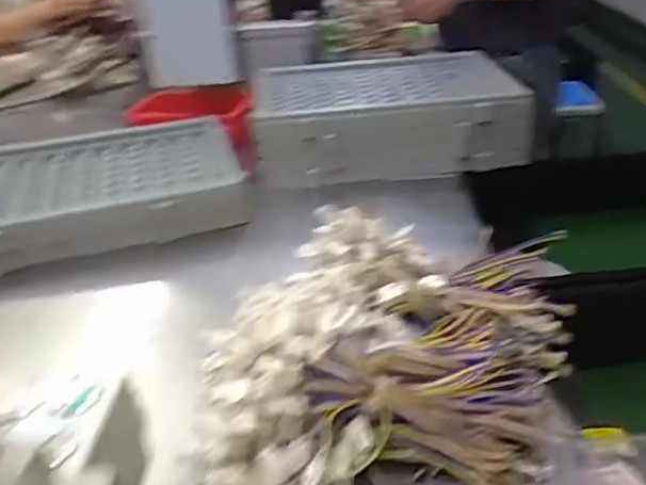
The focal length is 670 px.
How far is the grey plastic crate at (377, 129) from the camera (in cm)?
107.0
